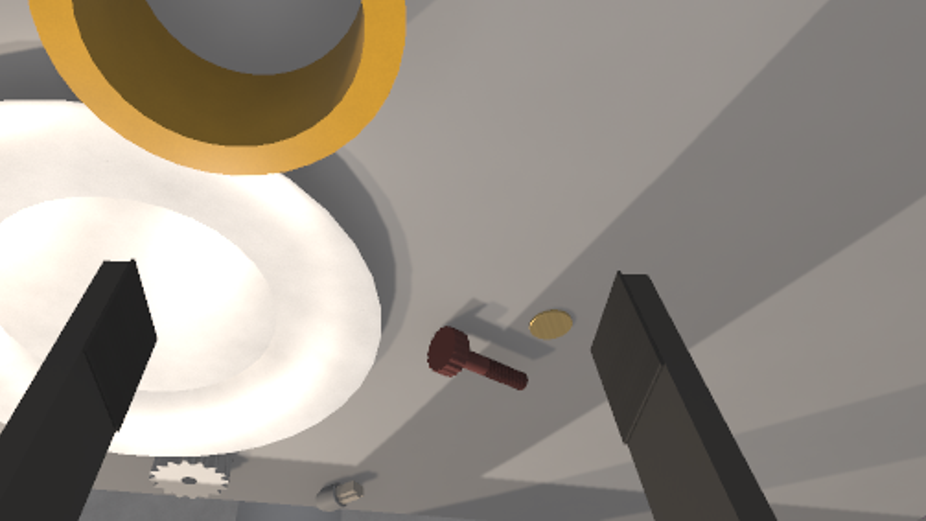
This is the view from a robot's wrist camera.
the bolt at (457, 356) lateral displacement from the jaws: right 4 cm
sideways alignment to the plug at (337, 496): left 3 cm
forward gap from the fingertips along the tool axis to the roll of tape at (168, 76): 9 cm
